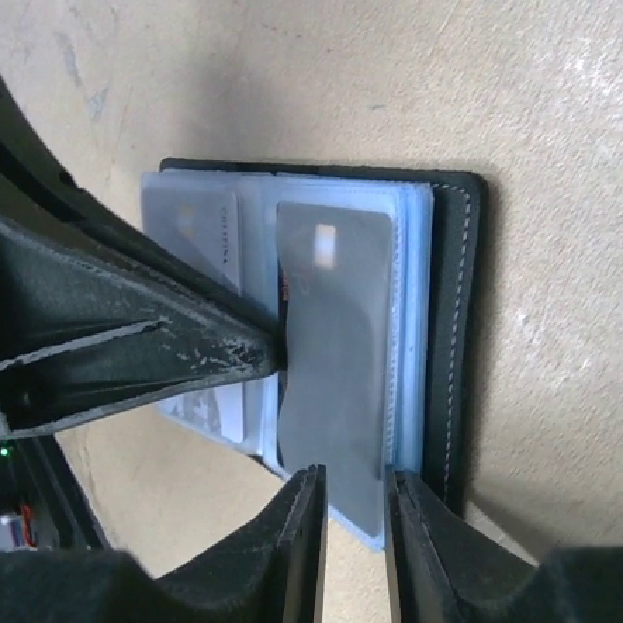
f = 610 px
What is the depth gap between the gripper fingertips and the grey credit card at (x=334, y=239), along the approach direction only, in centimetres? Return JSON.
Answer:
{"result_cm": 5.2}
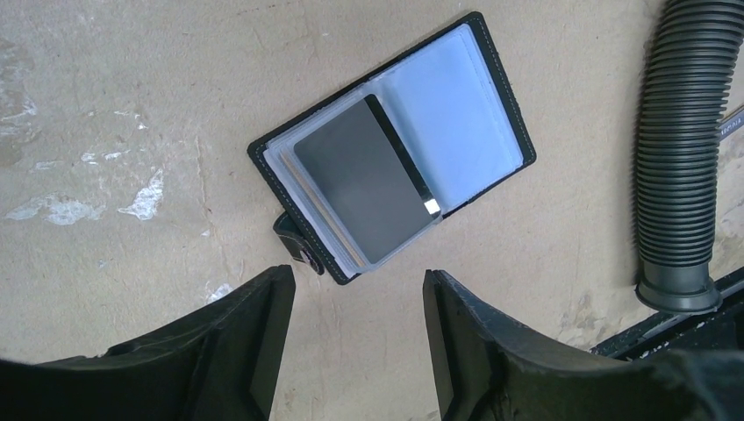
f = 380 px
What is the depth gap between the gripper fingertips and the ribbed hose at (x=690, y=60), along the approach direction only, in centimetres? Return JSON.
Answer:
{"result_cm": 15.3}
